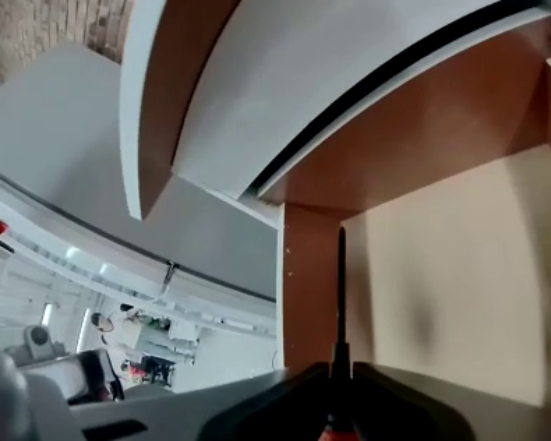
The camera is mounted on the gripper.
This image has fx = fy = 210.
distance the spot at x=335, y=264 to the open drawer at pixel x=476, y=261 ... 7.2 inches
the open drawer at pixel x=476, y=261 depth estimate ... 5.3 inches
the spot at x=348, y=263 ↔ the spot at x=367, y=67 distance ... 9.7 inches
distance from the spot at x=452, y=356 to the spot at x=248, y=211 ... 11.3 inches
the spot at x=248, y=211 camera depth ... 10.9 inches
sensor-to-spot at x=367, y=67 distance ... 4.1 inches
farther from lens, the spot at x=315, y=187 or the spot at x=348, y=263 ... the spot at x=348, y=263
